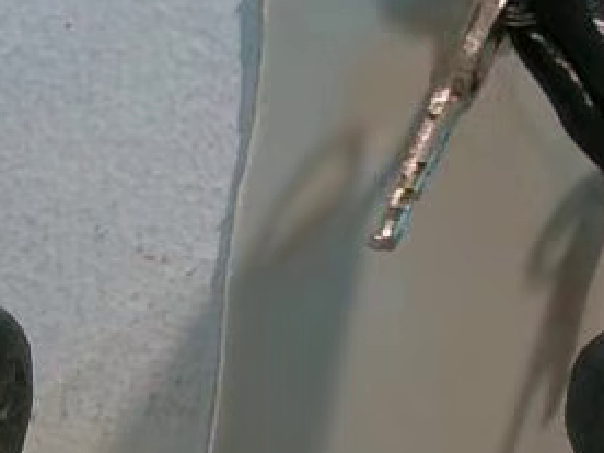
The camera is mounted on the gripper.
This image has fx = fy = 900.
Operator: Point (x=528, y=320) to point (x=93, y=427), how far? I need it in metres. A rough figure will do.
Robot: Roughly 0.12 m.
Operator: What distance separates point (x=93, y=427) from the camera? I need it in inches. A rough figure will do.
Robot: That's 8 in.
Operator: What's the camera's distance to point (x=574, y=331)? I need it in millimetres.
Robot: Roughly 254 mm from the viewpoint.
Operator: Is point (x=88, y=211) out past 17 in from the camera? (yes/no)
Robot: No.
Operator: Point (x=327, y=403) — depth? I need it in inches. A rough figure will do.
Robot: Approximately 9 in.
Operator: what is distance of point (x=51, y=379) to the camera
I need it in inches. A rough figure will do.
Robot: It's roughly 8 in from the lens.
